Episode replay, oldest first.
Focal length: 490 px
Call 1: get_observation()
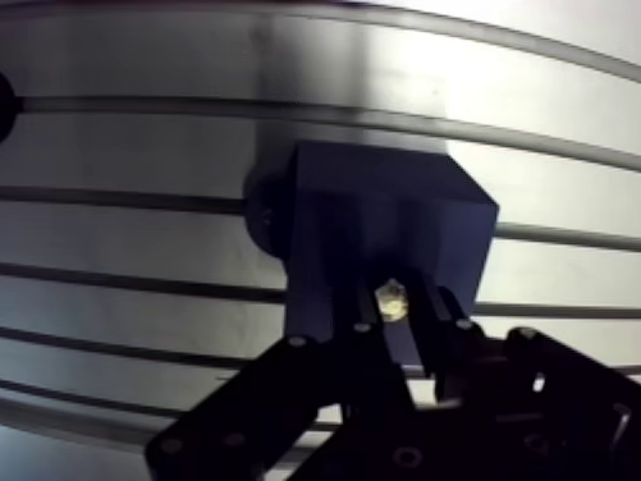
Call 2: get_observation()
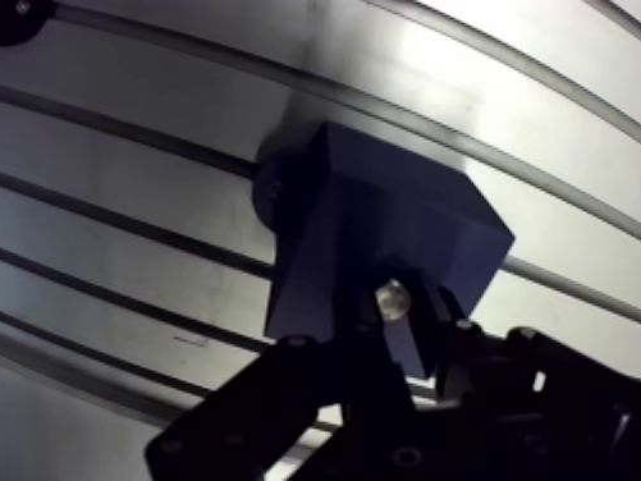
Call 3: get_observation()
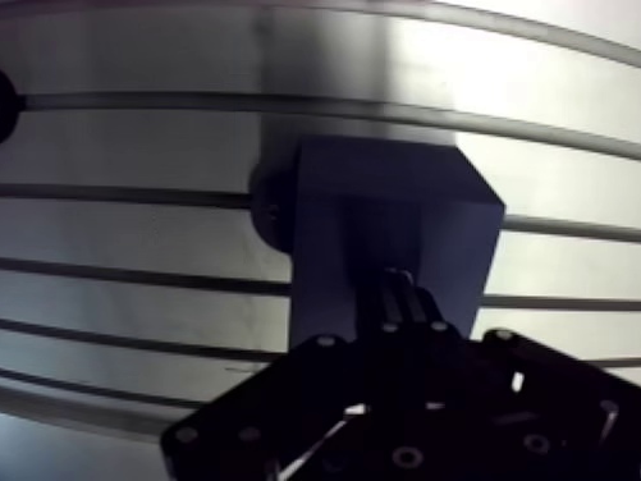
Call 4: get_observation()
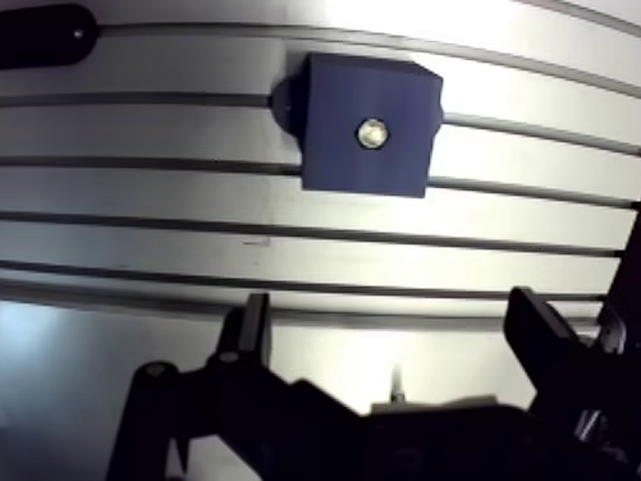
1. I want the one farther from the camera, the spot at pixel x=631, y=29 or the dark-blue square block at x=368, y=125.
the spot at pixel x=631, y=29
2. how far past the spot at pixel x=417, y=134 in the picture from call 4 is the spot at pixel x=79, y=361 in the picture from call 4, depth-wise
5.7 inches
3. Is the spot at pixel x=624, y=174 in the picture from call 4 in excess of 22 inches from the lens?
no
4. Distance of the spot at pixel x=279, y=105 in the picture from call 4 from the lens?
12.7 inches
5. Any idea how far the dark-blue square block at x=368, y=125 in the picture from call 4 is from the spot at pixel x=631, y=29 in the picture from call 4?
9.9 inches
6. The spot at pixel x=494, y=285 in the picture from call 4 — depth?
16.1 inches
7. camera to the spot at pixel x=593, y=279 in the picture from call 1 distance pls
10.5 inches
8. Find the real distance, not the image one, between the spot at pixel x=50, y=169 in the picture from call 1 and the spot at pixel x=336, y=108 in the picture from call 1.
6.0 inches
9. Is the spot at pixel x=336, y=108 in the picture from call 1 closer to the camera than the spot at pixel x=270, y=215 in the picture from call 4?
yes
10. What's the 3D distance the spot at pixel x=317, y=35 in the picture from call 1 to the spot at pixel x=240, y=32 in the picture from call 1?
1.4 inches
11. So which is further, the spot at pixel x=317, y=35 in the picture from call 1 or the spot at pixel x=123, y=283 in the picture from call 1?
the spot at pixel x=123, y=283 in the picture from call 1
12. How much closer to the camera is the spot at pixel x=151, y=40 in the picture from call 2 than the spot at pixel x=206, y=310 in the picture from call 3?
2.4 inches
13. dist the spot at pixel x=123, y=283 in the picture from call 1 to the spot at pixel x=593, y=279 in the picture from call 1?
11.0 inches
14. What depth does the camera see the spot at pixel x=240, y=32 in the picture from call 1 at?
8.1 inches
